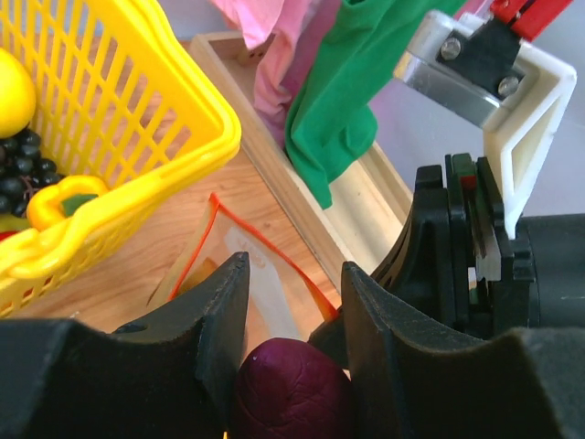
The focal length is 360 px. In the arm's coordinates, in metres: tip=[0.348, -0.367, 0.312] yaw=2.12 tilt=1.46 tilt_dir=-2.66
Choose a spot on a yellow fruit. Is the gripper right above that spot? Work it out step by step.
Yellow fruit: at (16, 86)
Going straight down, the gripper lands at: (147, 369)
Error right in the picture ≈ -0.180 m
Error up in the picture ≈ 0.193 m
Picture right, in the arm's axes = (cos(yaw), sin(yaw)) = (cos(2.12), sin(2.12)) = (-0.522, 0.853)
Picture up, in the arm's axes = (-sin(yaw), cos(yaw)) = (-0.853, -0.522)
Move = error right × picture right + error up × picture up = -0.180 × (-0.522, 0.853) + 0.193 × (-0.853, -0.522) = (-0.071, -0.254) m
Goal = tip + move = (0.348, -0.367) + (-0.071, -0.254) = (0.277, -0.621) m
Distance to move = √((-0.071)² + (-0.254)²) = 0.264 m
Lined up (within 0.02 m)? 0.264 ≥ 0.02, so no
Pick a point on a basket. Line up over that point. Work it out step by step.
Basket: at (131, 114)
Going straight down, the gripper lands at: (147, 369)
Error right in the picture ≈ -0.086 m
Error up in the picture ≈ 0.155 m
Picture right, in the arm's axes = (cos(yaw), sin(yaw)) = (cos(2.12), sin(2.12)) = (-0.522, 0.853)
Picture up, in the arm's axes = (-sin(yaw), cos(yaw)) = (-0.853, -0.522)
Move = error right × picture right + error up × picture up = -0.086 × (-0.522, 0.853) + 0.155 × (-0.853, -0.522) = (-0.087, -0.154) m
Goal = tip + move = (0.348, -0.367) + (-0.087, -0.154) = (0.261, -0.521) m
Distance to move = √((-0.087)² + (-0.154)²) = 0.177 m
Already lined up (within 0.02 m)? 0.177 ≥ 0.02, so no
